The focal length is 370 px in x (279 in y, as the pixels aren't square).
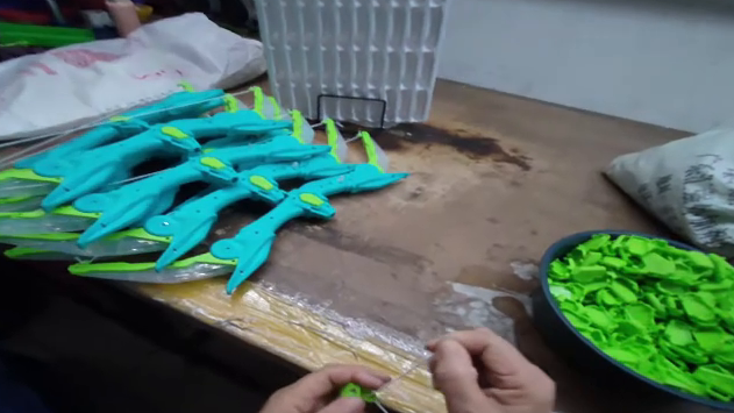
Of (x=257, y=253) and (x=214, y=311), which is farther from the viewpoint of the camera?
(x=257, y=253)

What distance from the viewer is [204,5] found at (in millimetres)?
2297

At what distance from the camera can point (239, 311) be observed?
1.411 ft

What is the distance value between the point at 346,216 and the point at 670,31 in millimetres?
1914

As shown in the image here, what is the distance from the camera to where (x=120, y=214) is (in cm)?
43.4

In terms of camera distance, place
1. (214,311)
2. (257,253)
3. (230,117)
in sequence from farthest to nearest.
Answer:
(230,117) → (257,253) → (214,311)

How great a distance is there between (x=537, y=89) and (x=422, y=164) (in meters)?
1.632

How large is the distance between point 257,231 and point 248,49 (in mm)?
794

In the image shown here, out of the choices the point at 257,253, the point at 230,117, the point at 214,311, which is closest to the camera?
the point at 214,311

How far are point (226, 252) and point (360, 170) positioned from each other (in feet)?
1.036

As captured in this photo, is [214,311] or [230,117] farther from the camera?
[230,117]

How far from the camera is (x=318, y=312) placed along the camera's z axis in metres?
0.438

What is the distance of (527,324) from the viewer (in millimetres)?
461

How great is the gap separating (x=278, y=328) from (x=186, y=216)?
232mm

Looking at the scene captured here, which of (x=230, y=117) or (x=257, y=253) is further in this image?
(x=230, y=117)

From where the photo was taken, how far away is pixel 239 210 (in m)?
0.624

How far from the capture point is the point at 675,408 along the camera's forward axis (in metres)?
0.385

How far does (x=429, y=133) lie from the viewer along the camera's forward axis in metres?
0.921

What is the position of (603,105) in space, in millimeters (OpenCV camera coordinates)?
(1224, -672, 2104)

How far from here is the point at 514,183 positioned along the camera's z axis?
0.761 meters

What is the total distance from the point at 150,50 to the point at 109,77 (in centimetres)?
19.1

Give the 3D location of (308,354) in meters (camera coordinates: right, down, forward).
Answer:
(-0.067, 0.222, 0.384)

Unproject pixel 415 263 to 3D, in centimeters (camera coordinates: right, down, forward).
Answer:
(7.1, 11.3, 53.6)
